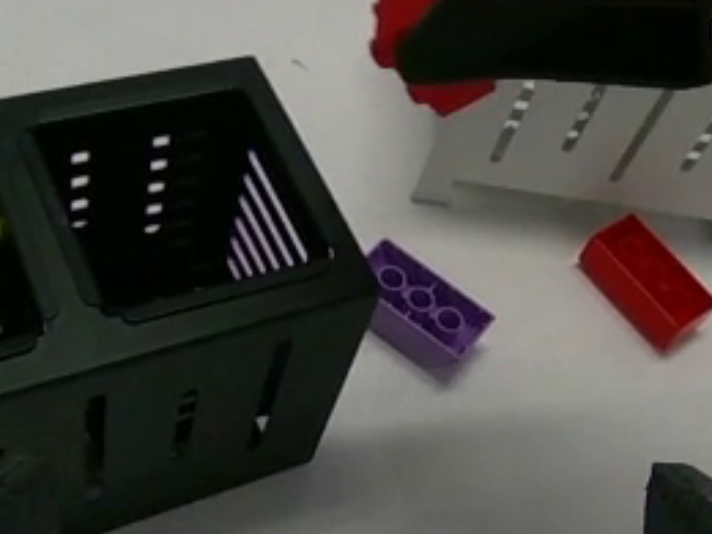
Suppose a robot labels objects in order along a horizontal pass, and the purple lego at (428, 302) gets a later label than the red lego at (647, 277). Did it start at the left or right? right
A point one quarter of the way from the red lego at (647, 277) toward the purple lego at (428, 302) lies on which side of the red lego at (647, 277), left or right? left
If you cut the photo in half but wanted to keep the part of the black container at (50, 384), which half would you throw away, right or left? right
Of the two sideways gaps around the white container at (623, 149), is the gap to the left border the larger one? yes
